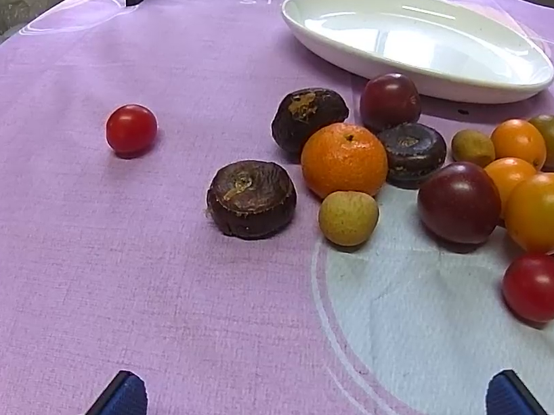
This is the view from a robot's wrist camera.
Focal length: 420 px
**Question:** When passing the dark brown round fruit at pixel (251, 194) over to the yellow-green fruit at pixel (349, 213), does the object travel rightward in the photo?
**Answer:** Yes.

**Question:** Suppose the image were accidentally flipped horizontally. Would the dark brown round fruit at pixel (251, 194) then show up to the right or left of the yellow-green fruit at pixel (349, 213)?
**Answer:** Right.

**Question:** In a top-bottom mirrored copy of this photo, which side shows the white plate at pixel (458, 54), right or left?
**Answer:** Right.

